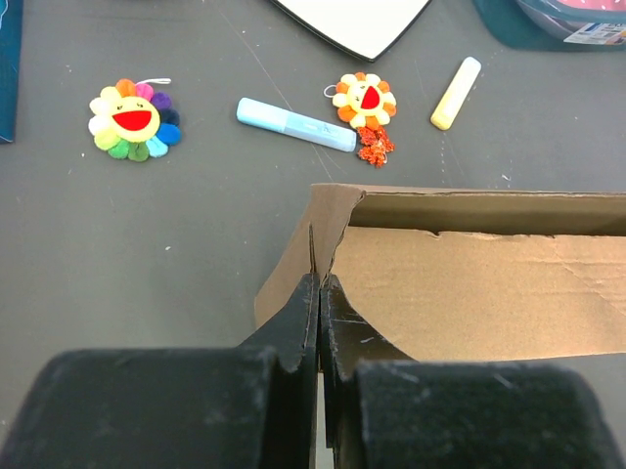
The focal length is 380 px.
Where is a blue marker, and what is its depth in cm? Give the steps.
Location: (252, 112)
Edges: (238, 108), (355, 143)
Size in pixels = √((355 - 238)² + (143 - 108)²) = 122 px
True size ≈ 11.7 cm
Depth = focal length × true size / size in pixels = 380 × 11.7 / 122 = 36.4 cm
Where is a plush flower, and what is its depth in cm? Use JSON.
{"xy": [133, 126], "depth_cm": 31.9}
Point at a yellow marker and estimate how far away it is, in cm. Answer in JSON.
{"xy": [457, 92], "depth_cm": 44.2}
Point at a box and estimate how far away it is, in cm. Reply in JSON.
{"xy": [462, 276], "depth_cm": 17.2}
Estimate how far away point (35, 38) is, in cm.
33.6
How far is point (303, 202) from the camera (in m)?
0.361
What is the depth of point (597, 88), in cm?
53.8
